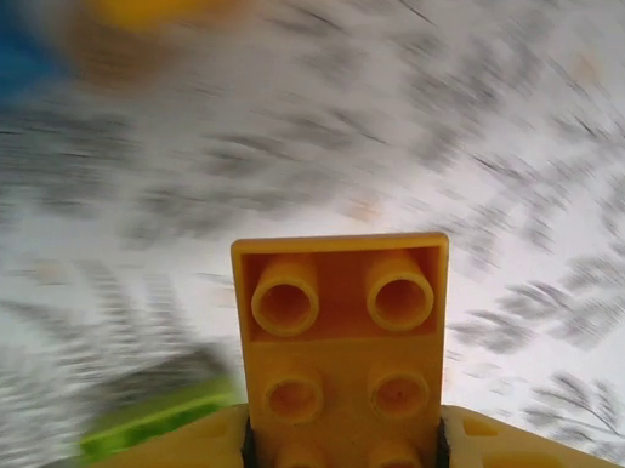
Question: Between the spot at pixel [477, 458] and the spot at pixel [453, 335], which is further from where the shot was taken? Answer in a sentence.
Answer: Of the spot at pixel [453, 335] and the spot at pixel [477, 458], the camera is farther from the spot at pixel [453, 335].

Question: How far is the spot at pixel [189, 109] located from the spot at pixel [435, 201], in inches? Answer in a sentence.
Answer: The direct distance between the spot at pixel [189, 109] and the spot at pixel [435, 201] works out to 3.9 inches.

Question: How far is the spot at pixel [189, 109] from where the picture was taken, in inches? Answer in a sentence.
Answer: From where the picture was taken, the spot at pixel [189, 109] is about 7.2 inches away.

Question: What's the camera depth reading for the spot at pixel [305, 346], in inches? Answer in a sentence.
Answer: The camera depth at the spot at pixel [305, 346] is 2.9 inches.

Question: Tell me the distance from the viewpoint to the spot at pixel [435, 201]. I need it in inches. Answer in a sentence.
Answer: Measured from the camera, the spot at pixel [435, 201] is 7.2 inches away.

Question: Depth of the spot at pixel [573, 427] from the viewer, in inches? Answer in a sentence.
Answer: In camera coordinates, the spot at pixel [573, 427] has a depth of 7.7 inches.

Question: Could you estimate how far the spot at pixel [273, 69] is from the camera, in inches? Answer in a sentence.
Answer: The range from the camera to the spot at pixel [273, 69] is 7.1 inches.

